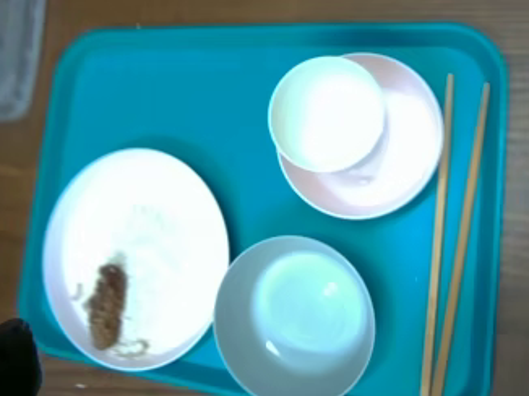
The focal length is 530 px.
Query: From the wrist camera, does the round white plate near [135, 218] show up left or right of the gripper?
Result: left
Query: How far ahead of the fingertips, in the direction they point, is the teal tray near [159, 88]? Give it in centimetres. Spell it out.
Result: forty-one centimetres
Query: How much lateral travel brings the tool tip in line with the teal tray? Give it in centimetres. Spell it out.
Result: left: twelve centimetres
Query: how much further does the gripper need to advance to be level with the cup near [326, 116]
Give it in centimetres. Spell it out.
Result: twenty-five centimetres
Query: If you want to line up with the cup near [326, 116], is it a left or a right move?
Result: right
Query: How far away does the round white plate near [135, 218] sit from the point where this was shot? Give it in centimetres. Spell it out.
Result: forty-seven centimetres
